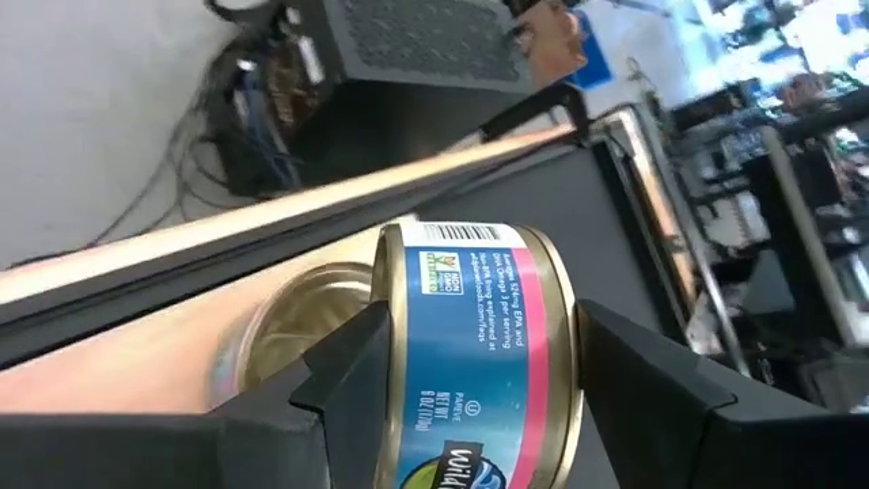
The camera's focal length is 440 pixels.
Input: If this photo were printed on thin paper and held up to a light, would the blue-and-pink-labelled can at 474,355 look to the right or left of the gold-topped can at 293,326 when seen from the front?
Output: right
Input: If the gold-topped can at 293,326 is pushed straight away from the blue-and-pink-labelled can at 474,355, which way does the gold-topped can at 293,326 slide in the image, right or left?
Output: left
